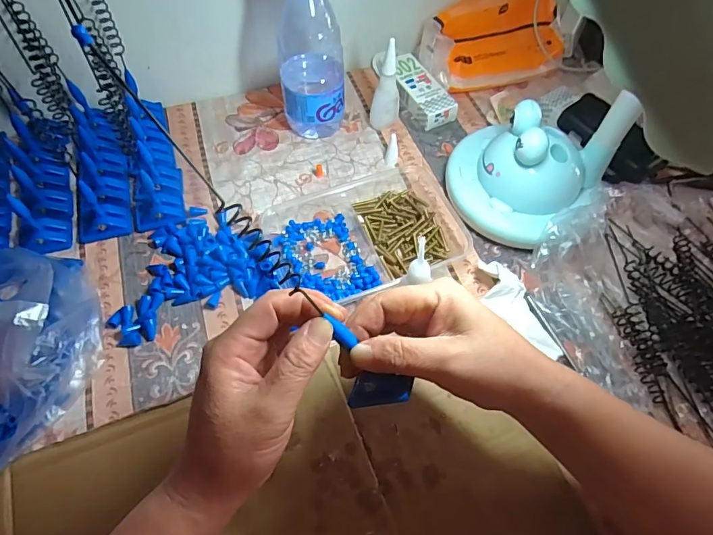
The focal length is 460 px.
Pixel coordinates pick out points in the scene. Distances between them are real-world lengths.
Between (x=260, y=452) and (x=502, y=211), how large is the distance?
0.299 meters

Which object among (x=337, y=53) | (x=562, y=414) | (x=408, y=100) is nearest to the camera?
(x=562, y=414)

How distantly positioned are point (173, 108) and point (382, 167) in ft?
0.832

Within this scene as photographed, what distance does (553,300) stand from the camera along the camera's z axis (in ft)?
1.283

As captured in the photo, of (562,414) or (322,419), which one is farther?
(322,419)

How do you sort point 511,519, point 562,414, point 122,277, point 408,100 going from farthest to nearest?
point 408,100 → point 122,277 → point 511,519 → point 562,414

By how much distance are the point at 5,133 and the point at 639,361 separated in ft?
1.922

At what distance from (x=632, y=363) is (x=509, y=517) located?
16.0cm

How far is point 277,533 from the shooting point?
30.5 cm

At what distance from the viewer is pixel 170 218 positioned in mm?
435

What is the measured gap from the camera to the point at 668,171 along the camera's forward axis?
0.483 meters

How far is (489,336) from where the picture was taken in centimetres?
24.8

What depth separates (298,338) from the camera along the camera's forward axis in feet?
0.793

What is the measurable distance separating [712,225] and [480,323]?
34.6 cm

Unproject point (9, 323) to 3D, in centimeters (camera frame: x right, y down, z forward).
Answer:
(-18.8, 3.0, 24.7)

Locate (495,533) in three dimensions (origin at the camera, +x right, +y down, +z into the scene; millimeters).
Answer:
(94, 179, 308)

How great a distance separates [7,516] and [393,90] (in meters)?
0.475

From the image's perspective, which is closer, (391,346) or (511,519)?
(391,346)

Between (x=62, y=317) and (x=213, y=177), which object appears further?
(x=213, y=177)

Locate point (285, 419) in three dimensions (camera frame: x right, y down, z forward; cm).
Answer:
(-3.5, 7.5, 22.6)

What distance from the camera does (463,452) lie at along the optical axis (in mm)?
333

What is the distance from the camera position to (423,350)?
24.5cm

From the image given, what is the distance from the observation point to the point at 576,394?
25.3 cm
